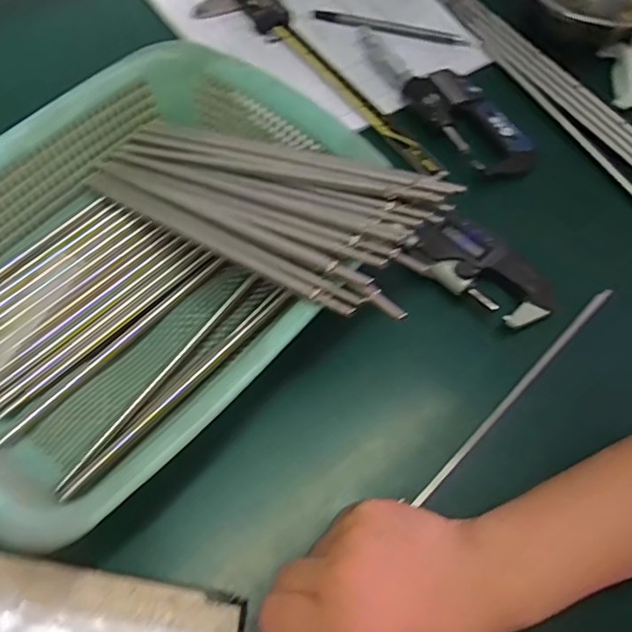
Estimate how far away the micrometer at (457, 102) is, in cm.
46.3
